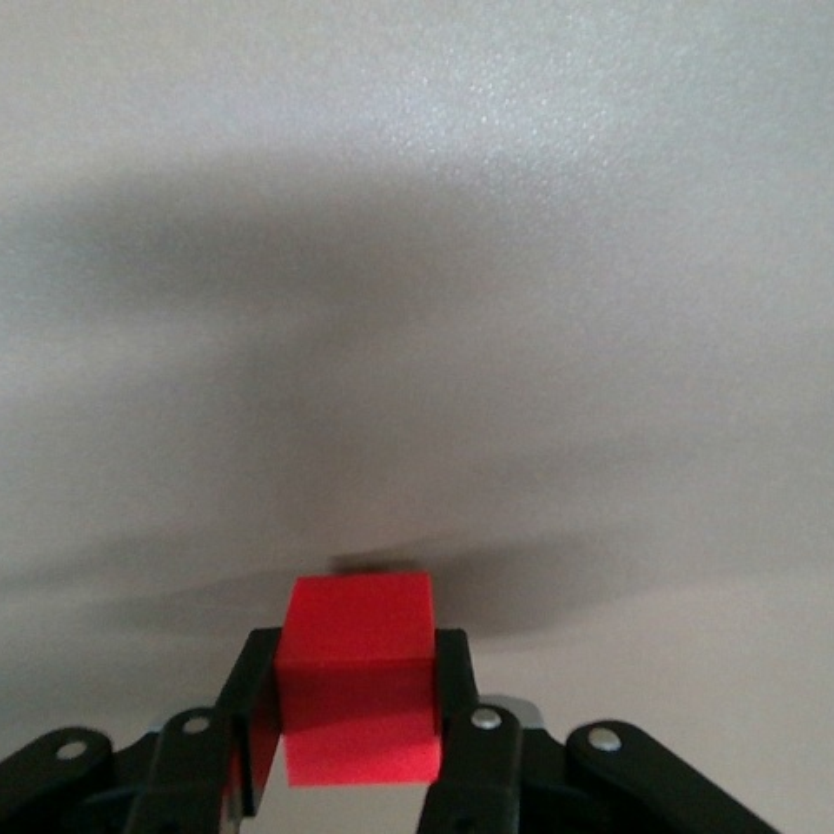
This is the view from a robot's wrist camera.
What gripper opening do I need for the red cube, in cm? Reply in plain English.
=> It's about 3 centimeters across.
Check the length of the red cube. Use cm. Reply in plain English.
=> About 5 centimeters, I think.
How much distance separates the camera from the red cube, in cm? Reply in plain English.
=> About 15 centimeters.
